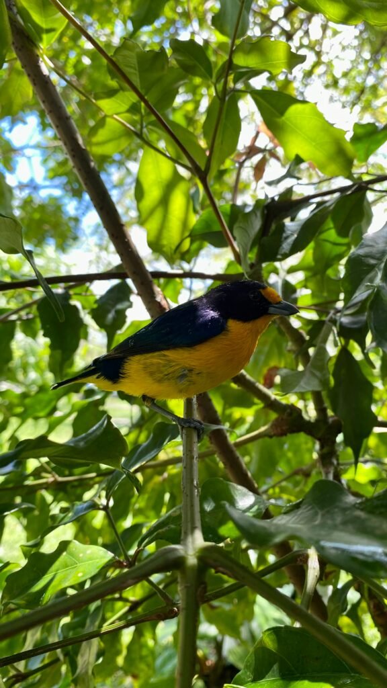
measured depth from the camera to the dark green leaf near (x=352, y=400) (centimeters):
36.4
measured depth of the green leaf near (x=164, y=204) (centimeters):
42.6
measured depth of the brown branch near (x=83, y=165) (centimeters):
40.1
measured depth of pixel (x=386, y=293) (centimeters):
29.5
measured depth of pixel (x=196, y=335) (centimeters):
40.2
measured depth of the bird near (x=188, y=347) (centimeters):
40.2
